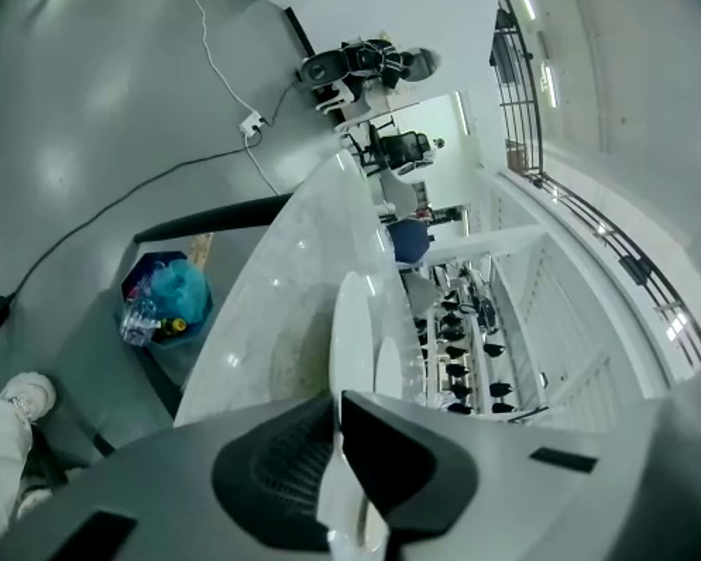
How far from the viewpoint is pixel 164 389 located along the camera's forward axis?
0.795 feet

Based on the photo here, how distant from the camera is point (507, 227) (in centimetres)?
380.9

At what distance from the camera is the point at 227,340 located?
87 millimetres

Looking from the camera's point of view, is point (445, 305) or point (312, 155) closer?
point (312, 155)

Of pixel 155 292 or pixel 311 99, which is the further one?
pixel 311 99

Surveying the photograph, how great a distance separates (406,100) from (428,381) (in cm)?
309.2

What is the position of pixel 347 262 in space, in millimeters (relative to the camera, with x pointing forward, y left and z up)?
(226, 3, 19)

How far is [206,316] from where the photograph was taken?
0.450 metres

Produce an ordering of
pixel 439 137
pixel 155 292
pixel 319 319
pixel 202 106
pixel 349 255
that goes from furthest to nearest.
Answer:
pixel 439 137
pixel 202 106
pixel 155 292
pixel 349 255
pixel 319 319

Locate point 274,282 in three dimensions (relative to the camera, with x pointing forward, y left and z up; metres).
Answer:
(0.119, 0.044, -0.001)

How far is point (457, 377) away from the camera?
197.8 cm

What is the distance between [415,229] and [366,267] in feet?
5.639

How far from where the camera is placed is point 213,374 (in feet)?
0.257

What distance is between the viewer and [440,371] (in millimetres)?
2089

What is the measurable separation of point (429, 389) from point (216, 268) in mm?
1653

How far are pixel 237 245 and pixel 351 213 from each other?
0.833 meters

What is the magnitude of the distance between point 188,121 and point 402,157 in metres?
2.613

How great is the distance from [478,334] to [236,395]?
2.011 meters

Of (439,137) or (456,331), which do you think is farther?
(439,137)

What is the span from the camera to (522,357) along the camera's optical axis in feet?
5.006

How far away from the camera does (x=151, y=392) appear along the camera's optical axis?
0.442 meters

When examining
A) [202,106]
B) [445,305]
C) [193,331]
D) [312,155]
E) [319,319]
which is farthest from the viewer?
[445,305]

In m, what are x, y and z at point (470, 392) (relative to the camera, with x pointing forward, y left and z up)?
(1.787, -1.180, -1.078)
